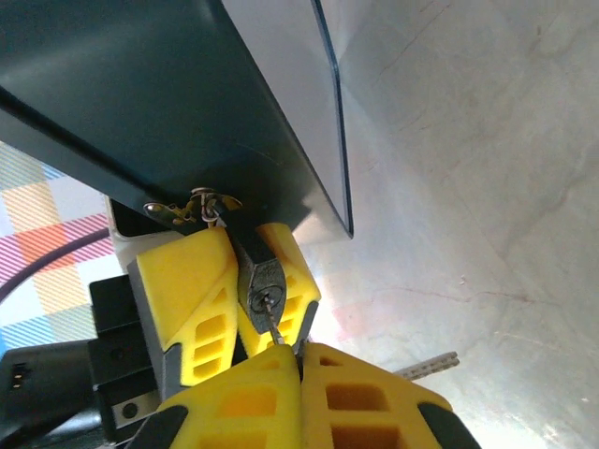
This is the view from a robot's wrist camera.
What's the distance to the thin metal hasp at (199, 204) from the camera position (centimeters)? 13.0 centimeters, roughly.
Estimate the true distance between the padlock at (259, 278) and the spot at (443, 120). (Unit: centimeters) Straight line: 10.4 centimeters.
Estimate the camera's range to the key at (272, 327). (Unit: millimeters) It's about 119 millimeters away.
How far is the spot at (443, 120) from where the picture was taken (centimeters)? I'd estimate 15.3 centimeters.
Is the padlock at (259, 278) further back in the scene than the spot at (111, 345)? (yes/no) no
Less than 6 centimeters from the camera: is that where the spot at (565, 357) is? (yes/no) no
